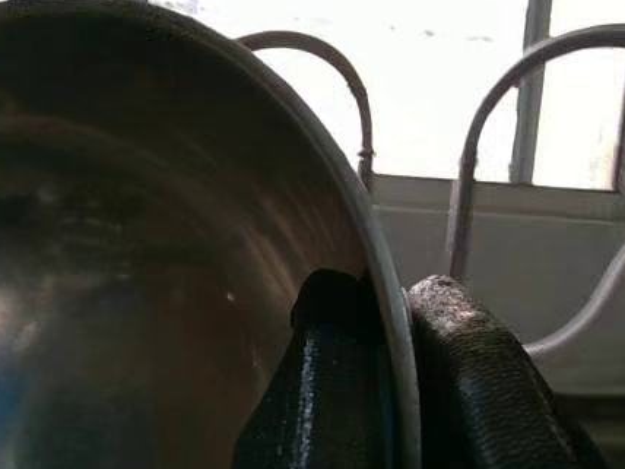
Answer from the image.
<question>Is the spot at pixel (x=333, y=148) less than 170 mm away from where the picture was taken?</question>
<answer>yes</answer>
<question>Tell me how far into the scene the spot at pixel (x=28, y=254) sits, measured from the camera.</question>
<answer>approximately 13.7 cm</answer>
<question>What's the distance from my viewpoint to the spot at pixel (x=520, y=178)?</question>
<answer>approximately 64.9 cm</answer>
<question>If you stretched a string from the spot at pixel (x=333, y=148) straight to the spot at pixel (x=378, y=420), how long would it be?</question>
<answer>approximately 3.5 cm</answer>
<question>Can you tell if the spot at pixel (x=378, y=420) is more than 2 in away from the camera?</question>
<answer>yes</answer>
